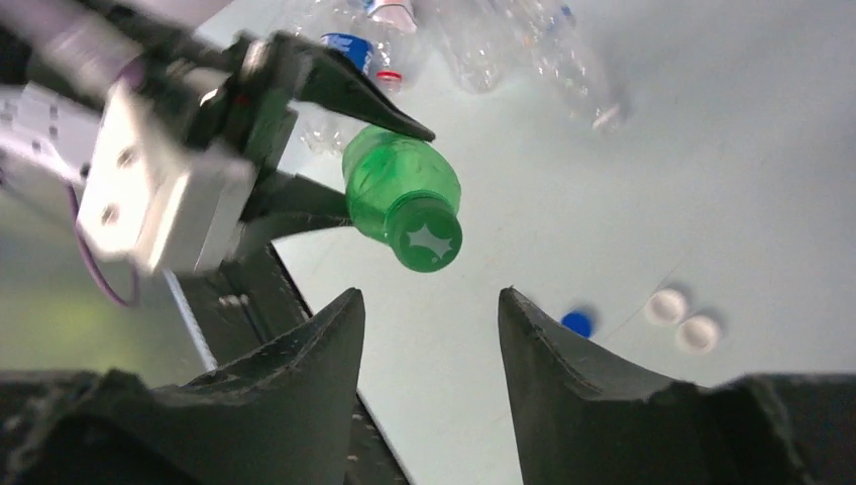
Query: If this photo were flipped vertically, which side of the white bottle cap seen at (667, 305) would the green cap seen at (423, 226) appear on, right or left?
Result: Left
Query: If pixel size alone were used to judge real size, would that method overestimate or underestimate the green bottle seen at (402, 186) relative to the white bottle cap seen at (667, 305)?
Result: Overestimate
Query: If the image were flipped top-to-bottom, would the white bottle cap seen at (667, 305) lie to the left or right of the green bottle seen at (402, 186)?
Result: Right
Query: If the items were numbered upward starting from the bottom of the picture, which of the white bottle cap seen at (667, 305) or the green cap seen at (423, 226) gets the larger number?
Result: The green cap
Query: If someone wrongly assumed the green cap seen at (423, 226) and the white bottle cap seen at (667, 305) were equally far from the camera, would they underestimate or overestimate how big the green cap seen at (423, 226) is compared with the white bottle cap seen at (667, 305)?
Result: Overestimate
